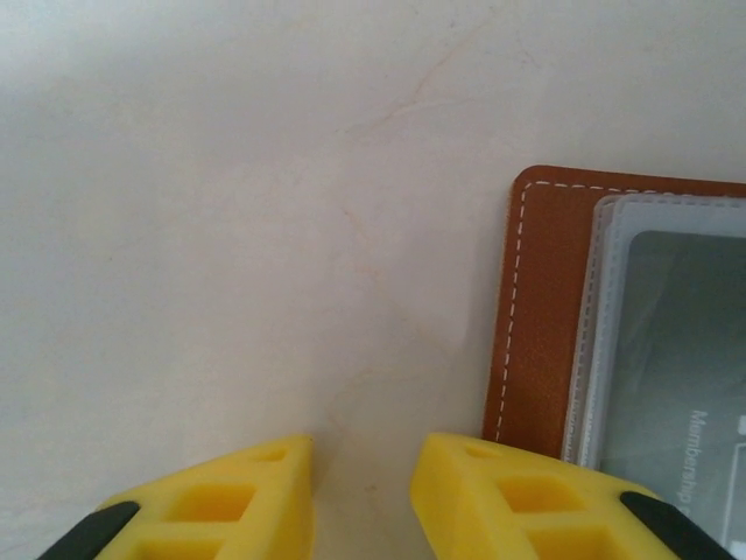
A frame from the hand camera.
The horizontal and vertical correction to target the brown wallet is 0.030 m right and 0.050 m up.
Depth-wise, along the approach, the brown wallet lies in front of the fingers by 0.009 m.
